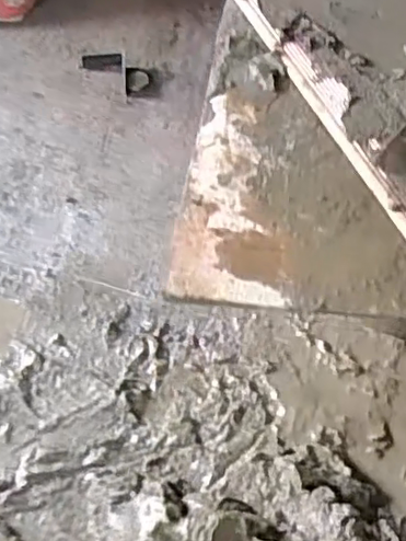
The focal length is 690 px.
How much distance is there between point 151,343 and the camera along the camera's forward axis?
87.1cm

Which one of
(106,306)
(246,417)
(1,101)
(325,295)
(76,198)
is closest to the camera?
(325,295)

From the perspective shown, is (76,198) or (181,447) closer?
(181,447)

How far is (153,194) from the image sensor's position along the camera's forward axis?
101.4 centimetres

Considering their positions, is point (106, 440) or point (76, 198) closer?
point (106, 440)

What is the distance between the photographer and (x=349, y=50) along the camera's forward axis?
2.094 feet

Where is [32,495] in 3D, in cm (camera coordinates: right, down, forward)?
(-18.4, 24.2, 77.8)

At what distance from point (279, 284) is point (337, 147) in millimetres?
152

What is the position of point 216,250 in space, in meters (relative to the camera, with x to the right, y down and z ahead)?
(0.011, -0.016, 0.541)

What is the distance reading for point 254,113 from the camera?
62.2 centimetres

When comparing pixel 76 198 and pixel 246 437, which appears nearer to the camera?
pixel 246 437

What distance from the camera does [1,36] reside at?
46.99 inches

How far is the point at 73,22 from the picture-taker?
1201 millimetres

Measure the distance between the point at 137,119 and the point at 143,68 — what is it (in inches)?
4.80

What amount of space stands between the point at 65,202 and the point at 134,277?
16.4cm

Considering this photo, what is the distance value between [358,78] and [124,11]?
717 mm

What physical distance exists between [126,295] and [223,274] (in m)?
0.394

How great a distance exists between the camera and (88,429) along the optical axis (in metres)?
0.813

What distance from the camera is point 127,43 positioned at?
3.824 ft

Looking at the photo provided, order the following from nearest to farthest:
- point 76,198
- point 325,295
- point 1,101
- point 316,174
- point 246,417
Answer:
point 325,295
point 316,174
point 246,417
point 76,198
point 1,101

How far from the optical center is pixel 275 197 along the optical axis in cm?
56.6

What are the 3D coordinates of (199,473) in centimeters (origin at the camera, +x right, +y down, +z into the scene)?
(-0.3, 22.4, 78.7)

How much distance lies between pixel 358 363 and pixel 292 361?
0.266 ft
